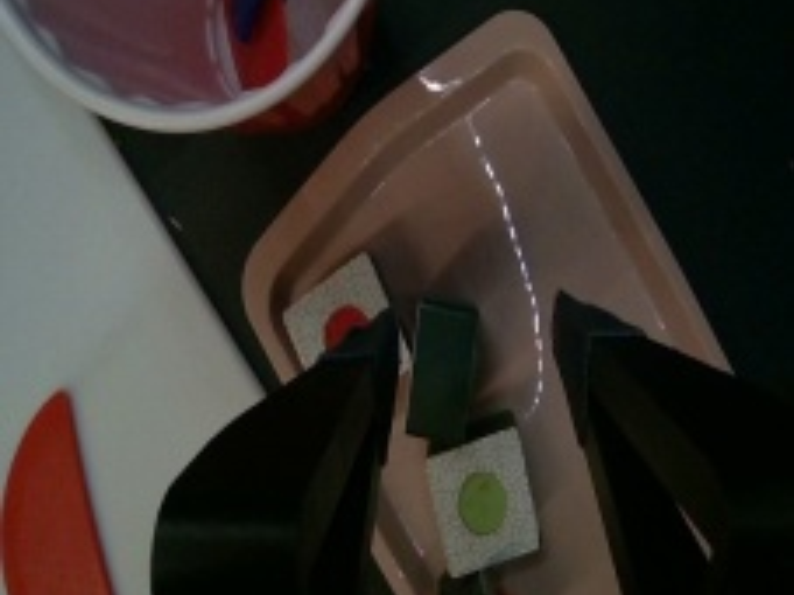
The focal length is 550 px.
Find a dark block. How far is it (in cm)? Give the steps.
Location: (449, 365)
Endpoints: (414, 372), (473, 377)
Apparent size = √((473 − 414)² + (377 − 372)²) = 59 px
Actual size ≈ 2.1 cm
Depth = focal length × actual size / apparent size = 550 × 2.1 / 59 = 19.6 cm
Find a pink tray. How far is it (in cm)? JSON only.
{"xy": [529, 134], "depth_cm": 22.0}
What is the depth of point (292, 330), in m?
0.202
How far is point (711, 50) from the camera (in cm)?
22.5
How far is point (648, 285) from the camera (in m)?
0.219
